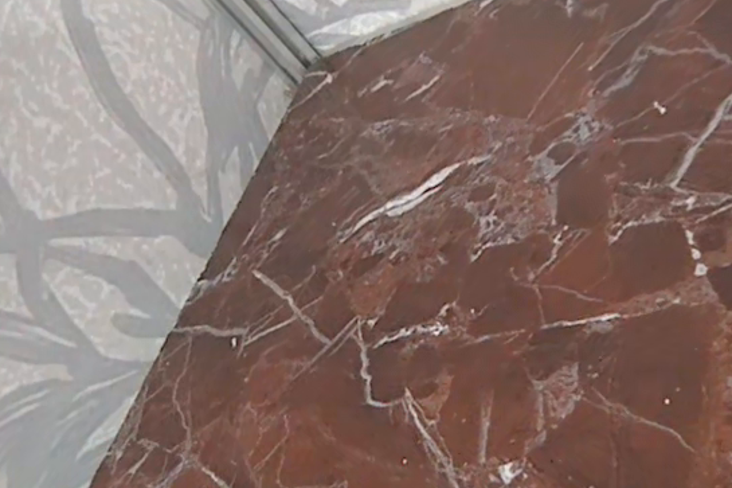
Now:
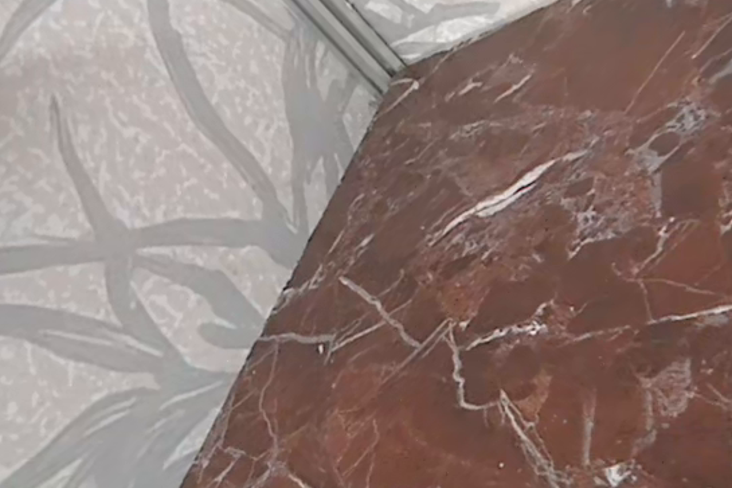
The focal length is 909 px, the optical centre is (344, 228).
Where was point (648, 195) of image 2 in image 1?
[544, 203]
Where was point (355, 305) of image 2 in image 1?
[267, 300]
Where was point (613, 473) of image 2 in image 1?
[506, 471]
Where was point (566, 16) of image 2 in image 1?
[473, 19]
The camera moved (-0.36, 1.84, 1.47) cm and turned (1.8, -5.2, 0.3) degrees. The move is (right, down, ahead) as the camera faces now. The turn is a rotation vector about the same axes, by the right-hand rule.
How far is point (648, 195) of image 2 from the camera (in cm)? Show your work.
In image 1: (544, 203)
Lens distortion: small
Without the rotation = (544, 203) rotated by (-1.8, 5.2, -0.3) degrees = (632, 230)
Shift in y = 230 − 195 = 35 px
Pixels from centre = 230 − 228 = 2 px
Depth = (focal length × move down − pixels from centre × move ahead) ÷ shift = (909 × 1.84 − 2 × 1.47) ÷ 35 = (1672.56 − 2.94) ÷ 35 = 1669.62 ÷ 35 = 47.7 cm
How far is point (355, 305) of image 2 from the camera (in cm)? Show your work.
In image 1: (267, 300)
Lens distortion: small
Without the rotation = (267, 300) rotated by (-1.8, 5.2, -0.3) degrees = (350, 329)
Shift in y = 329 − 305 = 24 px
Pixels from centre = 329 − 228 = 101 px
Depth = (focal length × move down − pixels from centre × move ahead) ÷ shift = (909 × 1.84 − 101 × 1.47) ÷ 24 = (1672.56 − 148.47) ÷ 24 = 1524.09 ÷ 24 = 63.5 cm
